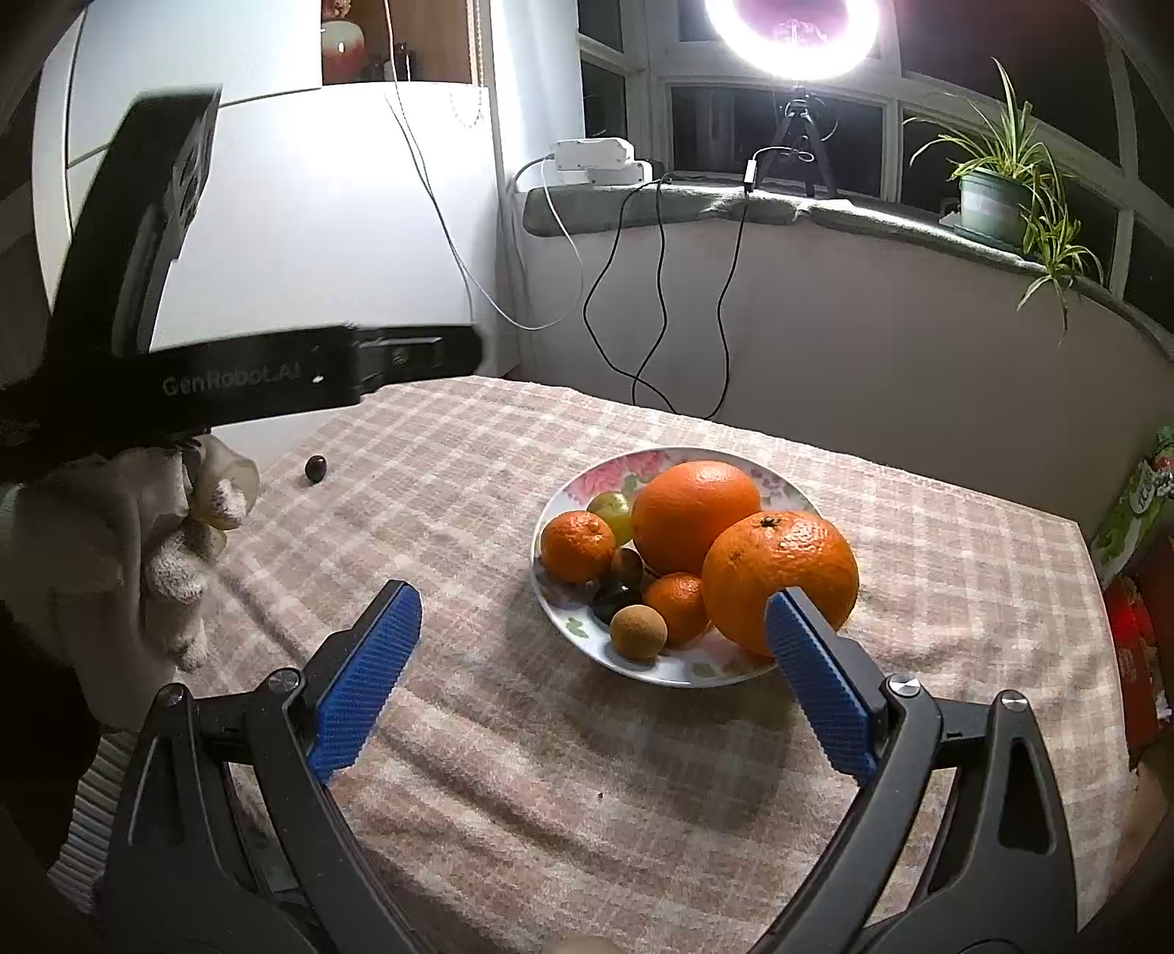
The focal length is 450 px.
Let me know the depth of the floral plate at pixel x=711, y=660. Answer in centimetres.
Depth: 19.9 centimetres.

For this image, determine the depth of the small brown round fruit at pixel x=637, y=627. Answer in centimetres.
I'd estimate 19.5 centimetres.

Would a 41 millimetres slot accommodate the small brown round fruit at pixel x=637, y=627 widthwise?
yes

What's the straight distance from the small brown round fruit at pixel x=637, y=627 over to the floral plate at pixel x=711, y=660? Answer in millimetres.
It's about 43 millimetres.

